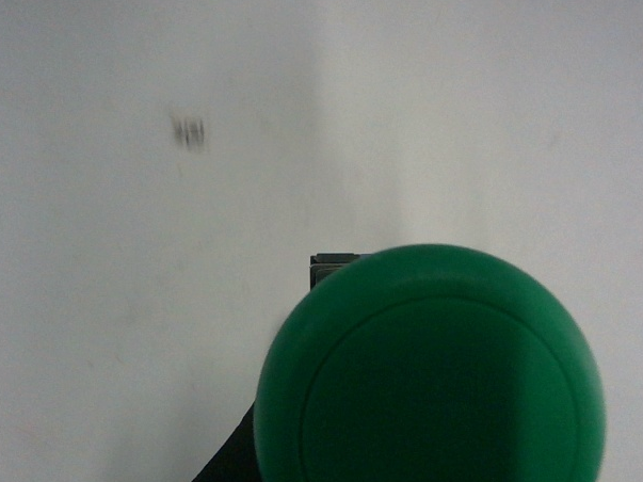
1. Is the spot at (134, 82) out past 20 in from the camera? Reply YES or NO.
NO.
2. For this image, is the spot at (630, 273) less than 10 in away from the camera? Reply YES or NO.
YES.
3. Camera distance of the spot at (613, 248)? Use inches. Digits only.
7.9
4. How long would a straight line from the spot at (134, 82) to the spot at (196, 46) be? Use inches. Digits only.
1.4
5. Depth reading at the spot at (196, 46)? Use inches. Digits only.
8.5
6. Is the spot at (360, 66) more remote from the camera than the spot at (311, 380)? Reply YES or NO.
YES.
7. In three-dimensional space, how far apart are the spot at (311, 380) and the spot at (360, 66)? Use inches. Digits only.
7.6
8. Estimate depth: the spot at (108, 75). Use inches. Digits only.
8.2
